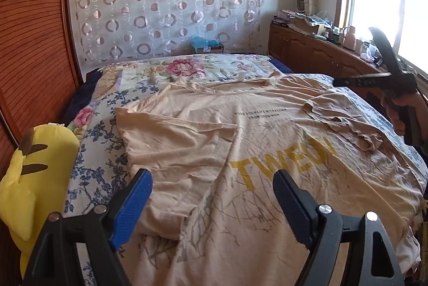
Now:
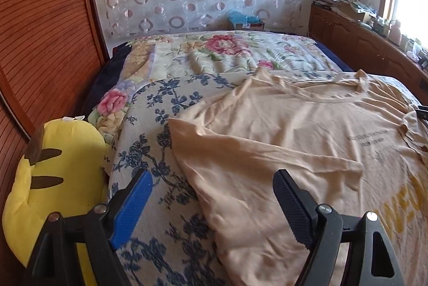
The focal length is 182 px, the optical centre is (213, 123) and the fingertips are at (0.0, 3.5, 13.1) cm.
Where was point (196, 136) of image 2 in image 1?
[127, 113]
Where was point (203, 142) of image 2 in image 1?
[130, 116]
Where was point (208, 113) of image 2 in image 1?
[139, 106]
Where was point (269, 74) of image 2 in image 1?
[184, 81]
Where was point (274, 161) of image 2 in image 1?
[168, 124]
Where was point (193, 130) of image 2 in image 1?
[126, 111]
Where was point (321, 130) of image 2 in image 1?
[212, 110]
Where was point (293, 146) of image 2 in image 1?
[186, 119]
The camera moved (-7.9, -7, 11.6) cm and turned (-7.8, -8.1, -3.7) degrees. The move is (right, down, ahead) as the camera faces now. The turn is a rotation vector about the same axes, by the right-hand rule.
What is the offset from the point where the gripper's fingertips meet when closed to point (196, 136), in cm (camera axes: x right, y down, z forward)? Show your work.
Match in image 1: (127, 113)
Lens distortion: small
Without the rotation = (127, 113) rotated by (7.8, 8.1, 3.7) degrees = (157, 84)
Disparity in y = 84 - 136 = -52 px
Pixels from centre = 84 - 123 = -39 px
Depth = (focal length * move down - pixels from centre * move ahead) / disparity = (182 * (-7) - (-39) * 11.6) / (-52) = (-1274 - (-452.4)) / (-52) = -821.6 / (-52) = 15.8 cm
Right of the camera = (x - centre x) * depth / focal length = (196 - 213) * 15.8 / 182 = -1.5 cm
Down from the camera = (y - centre y) * depth / focal length = (136 - 123) * 15.8 / 182 = 1.1 cm
From the fingertips = (right, down, depth) - fingertips = (-1.5, 1.1, 15.8) - (0.0, 3.5, 13.1) = (-1.5, -2.4, 2.7) cm
Between the fingers? no
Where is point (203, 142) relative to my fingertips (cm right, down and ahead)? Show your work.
Match in image 1: (130, 116)
Lens distortion: small
Without the rotation = (130, 116) rotated by (7.8, 8.1, 3.7) degrees = (160, 88)
Disparity in y = 88 - 142 = -54 px
Pixels from centre = 88 - 123 = -35 px
Depth = (focal length * move down - pixels from centre * move ahead) / disparity = (182 * (-7) - (-35) * 11.6) / (-54) = (-1274 - (-406)) / (-54) = -868 / (-54) = 16.1 cm
Right of the camera = (x - centre x) * depth / focal length = (203 - 213) * 16.1 / 182 = -0.9 cm
Down from the camera = (y - centre y) * depth / focal length = (142 - 123) * 16.1 / 182 = 1.7 cm
From the fingertips = (right, down, depth) - fingertips = (-0.9, 1.7, 16.1) - (0.0, 3.5, 13.1) = (-0.9, -1.8, 3.0) cm
Between the fingers? no
